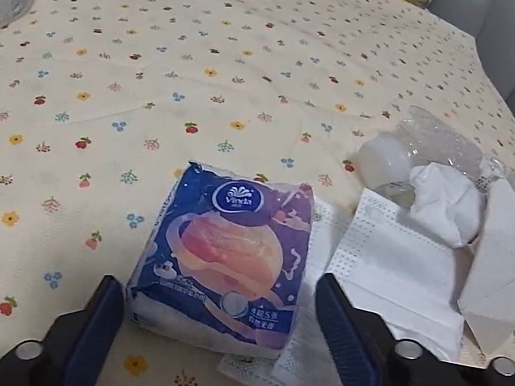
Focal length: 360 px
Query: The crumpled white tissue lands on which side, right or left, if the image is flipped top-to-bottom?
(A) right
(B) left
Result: A
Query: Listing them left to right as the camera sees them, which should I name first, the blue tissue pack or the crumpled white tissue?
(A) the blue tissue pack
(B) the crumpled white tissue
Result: A
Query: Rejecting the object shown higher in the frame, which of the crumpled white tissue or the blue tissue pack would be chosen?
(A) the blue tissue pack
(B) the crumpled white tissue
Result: A
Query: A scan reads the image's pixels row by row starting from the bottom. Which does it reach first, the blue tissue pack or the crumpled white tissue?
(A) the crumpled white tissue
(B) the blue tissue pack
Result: B
